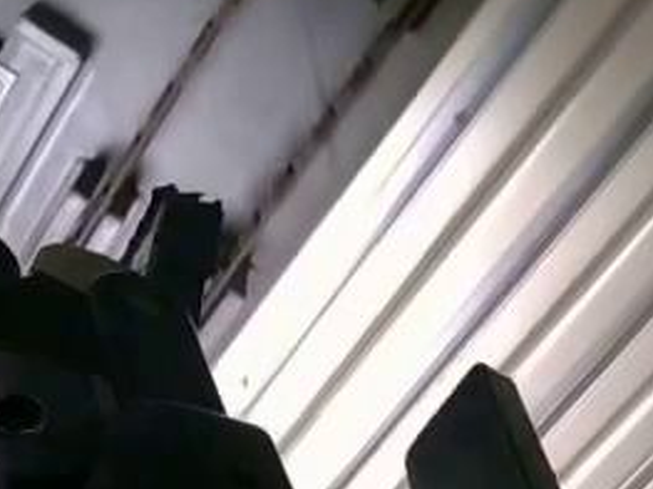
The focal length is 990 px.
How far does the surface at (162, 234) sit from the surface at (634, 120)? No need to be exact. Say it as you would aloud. Seventeen centimetres
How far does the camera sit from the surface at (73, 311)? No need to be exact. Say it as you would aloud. Eleven centimetres
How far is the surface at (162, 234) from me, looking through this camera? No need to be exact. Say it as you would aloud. Fourteen centimetres
